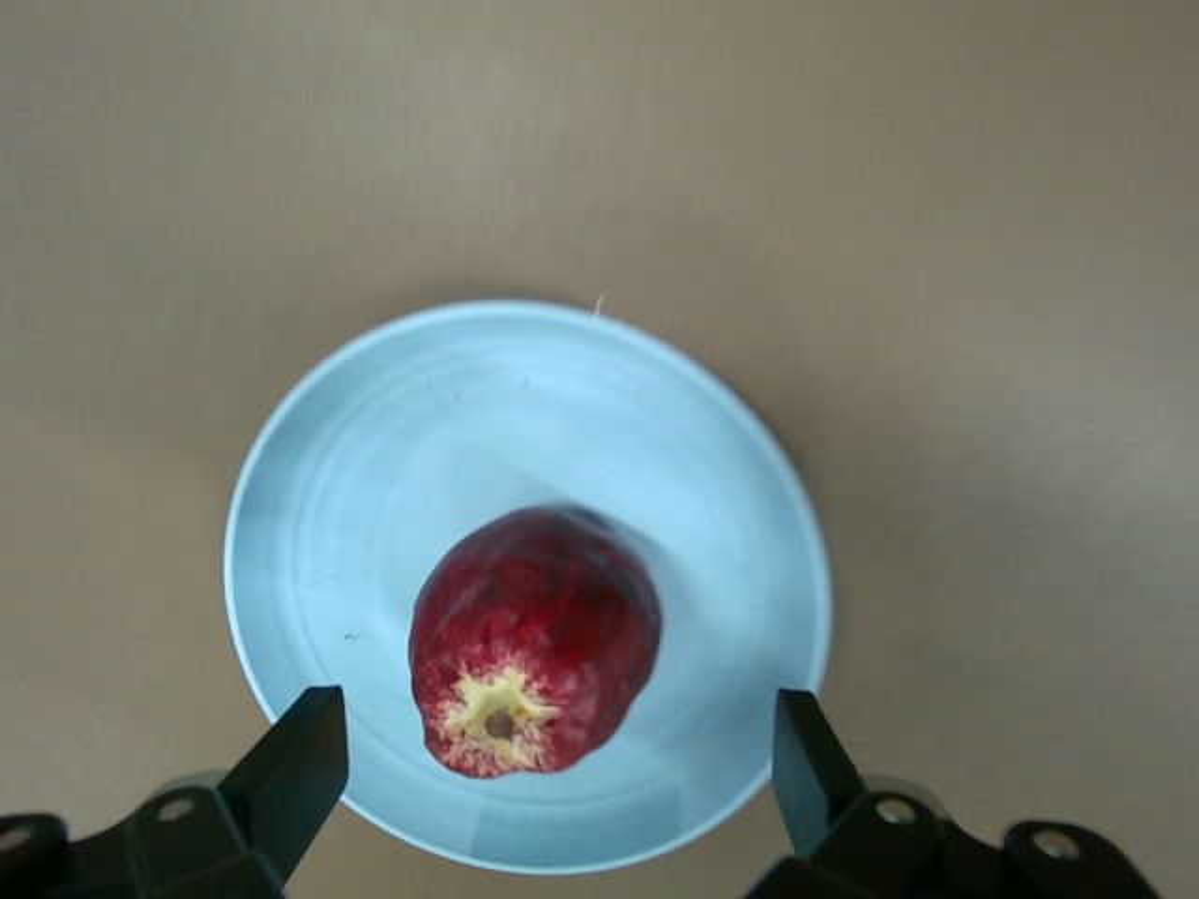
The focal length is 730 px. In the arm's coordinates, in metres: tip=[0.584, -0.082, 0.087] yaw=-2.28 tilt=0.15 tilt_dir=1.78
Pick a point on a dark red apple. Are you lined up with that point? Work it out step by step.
Dark red apple: at (538, 641)
Spot straight below the gripper: (566, 708)
Offset right in the picture ≈ -0.007 m
Offset up in the picture ≈ 0.015 m
Picture right, in the arm's axes = (cos(yaw), sin(yaw)) = (cos(-2.28), sin(-2.28)) = (-0.651, -0.759)
Picture up, in the arm's axes = (-sin(yaw), cos(yaw)) = (0.759, -0.651)
Move = offset right * picture right + offset up * picture up = -0.007 * (-0.651, -0.759) + 0.015 * (0.759, -0.651) = (0.016, -0.004) m
Target = tip + move = (0.584, -0.082) + (0.016, -0.004) = (0.600, -0.086) m
Length of the move = sqrt(0.016^2 + (-0.004)^2) = 0.016 m
Lined up (within 0.02 m)? 0.016 < 0.02, so yes
